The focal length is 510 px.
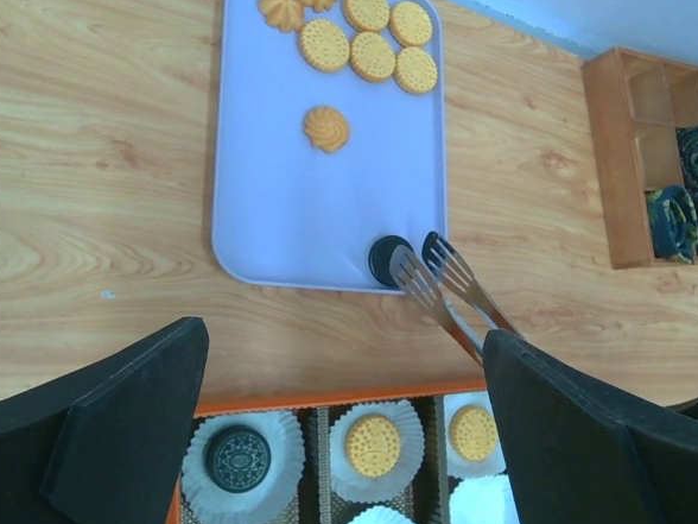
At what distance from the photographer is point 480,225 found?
20.77 inches

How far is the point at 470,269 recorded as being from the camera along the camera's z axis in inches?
20.07

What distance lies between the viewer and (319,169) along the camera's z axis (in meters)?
0.448

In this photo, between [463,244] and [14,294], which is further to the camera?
[463,244]

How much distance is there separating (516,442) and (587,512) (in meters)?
0.034

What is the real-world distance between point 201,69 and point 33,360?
252 millimetres

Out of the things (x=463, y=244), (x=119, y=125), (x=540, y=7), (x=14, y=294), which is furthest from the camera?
(x=540, y=7)

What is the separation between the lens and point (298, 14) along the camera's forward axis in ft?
1.488

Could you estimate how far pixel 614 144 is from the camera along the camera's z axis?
2.007 ft

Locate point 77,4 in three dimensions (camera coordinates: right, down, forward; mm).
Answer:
(-202, -192, 378)

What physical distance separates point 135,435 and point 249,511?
0.300 meters

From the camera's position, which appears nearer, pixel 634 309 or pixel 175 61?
pixel 175 61

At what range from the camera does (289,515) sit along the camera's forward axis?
0.375 metres

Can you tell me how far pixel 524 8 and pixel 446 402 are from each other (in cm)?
45.0

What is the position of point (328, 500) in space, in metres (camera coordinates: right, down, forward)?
(-0.016, 0.180, 0.383)

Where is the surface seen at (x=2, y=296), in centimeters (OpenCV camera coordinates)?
(-22.6, 2.2, 32.9)

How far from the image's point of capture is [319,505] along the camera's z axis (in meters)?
0.379

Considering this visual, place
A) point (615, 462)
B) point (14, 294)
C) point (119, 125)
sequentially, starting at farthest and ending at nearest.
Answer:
point (119, 125)
point (14, 294)
point (615, 462)

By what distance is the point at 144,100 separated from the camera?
0.390 meters

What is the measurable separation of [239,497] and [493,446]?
239 mm

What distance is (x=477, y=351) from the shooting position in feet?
1.536

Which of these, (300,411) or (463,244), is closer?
(300,411)

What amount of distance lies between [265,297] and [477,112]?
312mm
